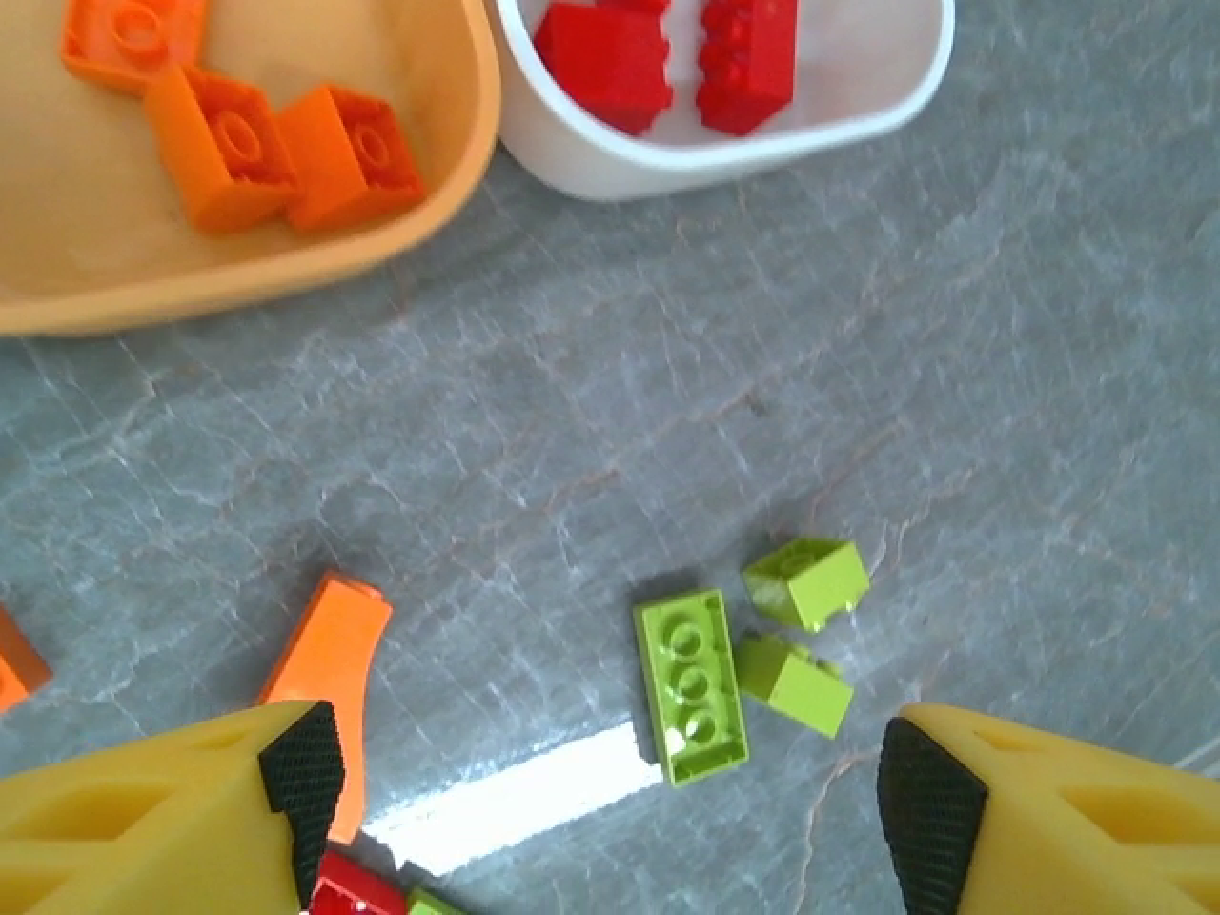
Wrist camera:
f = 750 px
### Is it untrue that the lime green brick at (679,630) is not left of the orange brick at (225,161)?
no

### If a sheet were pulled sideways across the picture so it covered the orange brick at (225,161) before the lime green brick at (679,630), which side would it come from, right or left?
left

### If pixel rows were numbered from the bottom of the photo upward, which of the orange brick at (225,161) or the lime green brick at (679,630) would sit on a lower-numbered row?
the lime green brick

